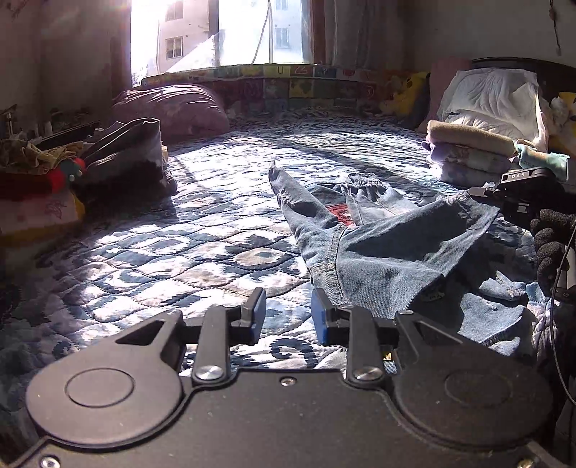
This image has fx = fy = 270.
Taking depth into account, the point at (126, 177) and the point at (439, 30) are 79.7 inches apart.
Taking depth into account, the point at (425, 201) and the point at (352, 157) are 13.5 inches apart.
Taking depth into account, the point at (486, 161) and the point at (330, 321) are 26.1 inches apart.
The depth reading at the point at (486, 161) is 20.2 inches.
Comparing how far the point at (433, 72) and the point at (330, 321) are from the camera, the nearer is the point at (330, 321).
